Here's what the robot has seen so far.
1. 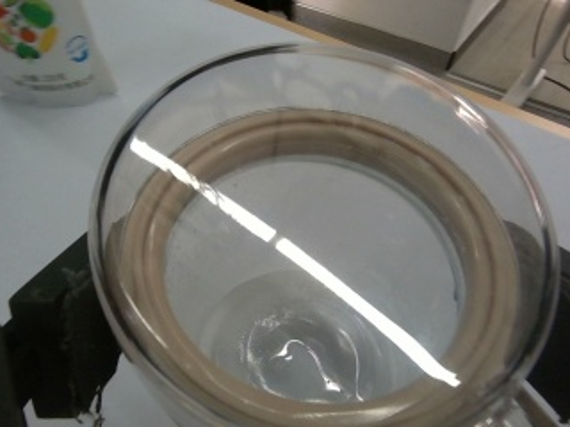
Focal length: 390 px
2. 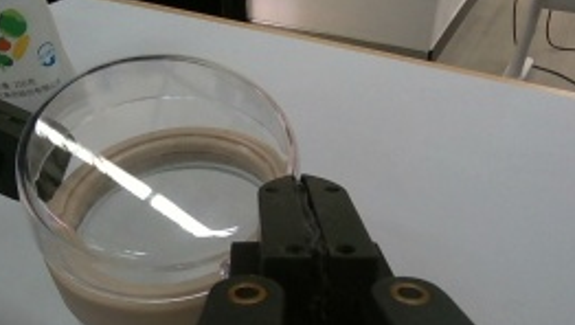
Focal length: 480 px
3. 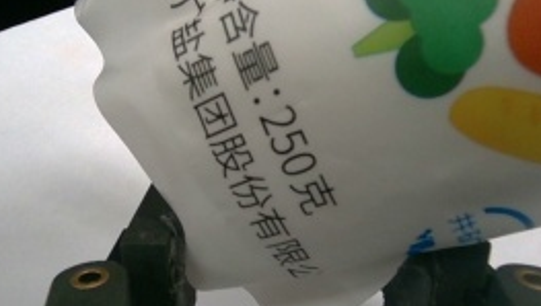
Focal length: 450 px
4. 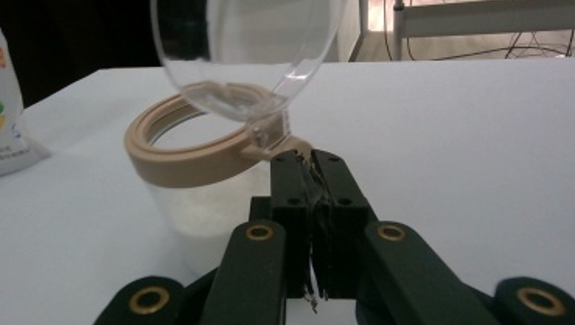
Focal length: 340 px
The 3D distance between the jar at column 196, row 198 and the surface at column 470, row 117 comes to 25.6cm.
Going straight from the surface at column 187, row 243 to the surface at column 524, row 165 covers 23.4cm.
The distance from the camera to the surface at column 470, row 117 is 30.1cm.
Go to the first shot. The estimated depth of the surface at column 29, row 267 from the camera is 20.4cm.
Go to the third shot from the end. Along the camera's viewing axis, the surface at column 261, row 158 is 14.7cm out.
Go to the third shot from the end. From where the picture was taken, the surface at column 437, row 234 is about 26.1cm away.
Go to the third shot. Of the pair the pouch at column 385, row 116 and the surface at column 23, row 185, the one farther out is the surface at column 23, row 185.
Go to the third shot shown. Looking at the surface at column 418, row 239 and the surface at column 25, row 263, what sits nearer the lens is the surface at column 418, row 239.
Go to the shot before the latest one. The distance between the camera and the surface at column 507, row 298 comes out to 6.7cm.
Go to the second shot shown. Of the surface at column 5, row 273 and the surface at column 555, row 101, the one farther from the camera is the surface at column 555, row 101.
